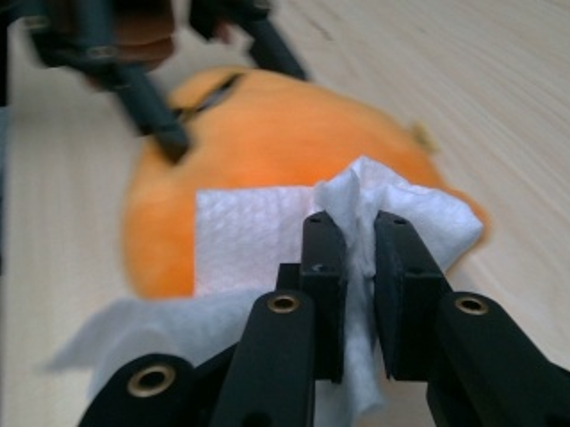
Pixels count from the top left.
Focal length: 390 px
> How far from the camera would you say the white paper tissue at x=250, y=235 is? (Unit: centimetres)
~10.7 centimetres.
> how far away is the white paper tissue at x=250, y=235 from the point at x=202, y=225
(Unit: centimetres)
~1.3 centimetres.
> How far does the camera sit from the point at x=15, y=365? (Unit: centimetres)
~18.4 centimetres.
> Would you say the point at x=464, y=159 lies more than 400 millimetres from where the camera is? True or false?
False.
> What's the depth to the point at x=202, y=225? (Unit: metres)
~0.105 metres.
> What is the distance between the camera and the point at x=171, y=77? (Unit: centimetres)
~32.1 centimetres.
